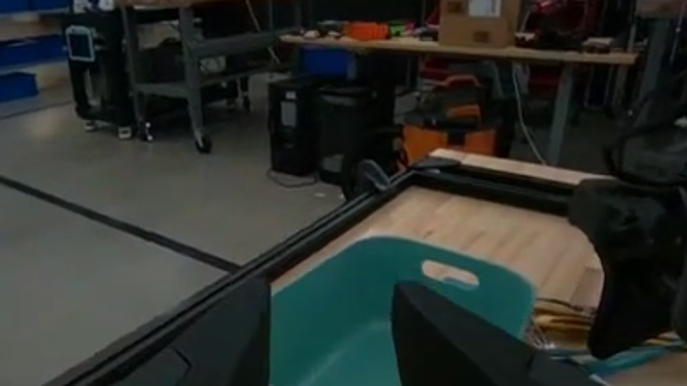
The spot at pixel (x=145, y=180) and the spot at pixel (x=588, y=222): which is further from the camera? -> the spot at pixel (x=145, y=180)
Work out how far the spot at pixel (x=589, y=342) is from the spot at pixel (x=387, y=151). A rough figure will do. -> 275 centimetres
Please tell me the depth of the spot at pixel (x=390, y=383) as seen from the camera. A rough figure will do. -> 41 centimetres
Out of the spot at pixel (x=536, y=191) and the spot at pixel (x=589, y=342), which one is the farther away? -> the spot at pixel (x=536, y=191)
